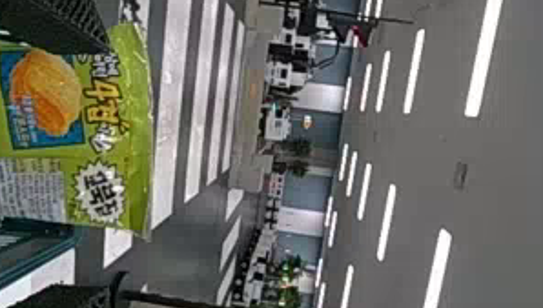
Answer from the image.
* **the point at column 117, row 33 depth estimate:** 295 millimeters.
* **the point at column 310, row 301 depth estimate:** 14064 millimeters.
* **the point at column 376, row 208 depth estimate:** 7422 millimeters.
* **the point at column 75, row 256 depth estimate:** 2056 millimeters.
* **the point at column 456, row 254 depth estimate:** 3708 millimeters.
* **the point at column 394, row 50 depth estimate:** 7840 millimeters.
